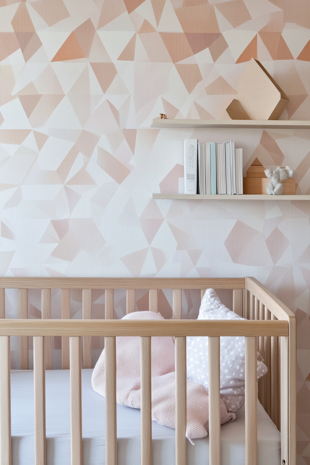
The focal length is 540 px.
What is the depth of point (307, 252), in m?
2.239
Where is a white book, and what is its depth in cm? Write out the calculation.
Location: (190, 166)
Edges: (190, 139), (190, 193)
Size in pixels = 193 - 139 = 54 px
Actual size: about 21.2 cm
Distance from the camera = focal length * actual size / size in pixels = 540 * 21.2 / 54 = 212.0 cm
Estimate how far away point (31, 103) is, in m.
2.178
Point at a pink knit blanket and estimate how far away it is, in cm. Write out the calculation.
Location: (157, 381)
Edges: (102, 350), (221, 423)
Size in pixels = sqrt((221 - 102)^2 + (423 - 350)^2) = 140 px
Actual size: about 46.7 cm
Distance from the camera = focal length * actual size / size in pixels = 540 * 46.7 / 140 = 180.1 cm
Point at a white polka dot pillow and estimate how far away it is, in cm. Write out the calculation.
Location: (226, 355)
Edges: (206, 290), (235, 411)
Size in pixels = sqrt((235 - 206)^2 + (411 - 290)^2) = 124 px
Actual size: about 40.6 cm
Distance from the camera = focal length * actual size / size in pixels = 540 * 40.6 / 124 = 176.8 cm
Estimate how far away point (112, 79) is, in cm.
218.4
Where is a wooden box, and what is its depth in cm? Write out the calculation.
Location: (263, 184)
Edges: (243, 185), (295, 187)
Size in pixels = sqrt((295 - 243)^2 + (187 - 185)^2) = 52 px
Actual size: about 21.1 cm
Distance from the camera = focal length * actual size / size in pixels = 540 * 21.1 / 52 = 219.1 cm
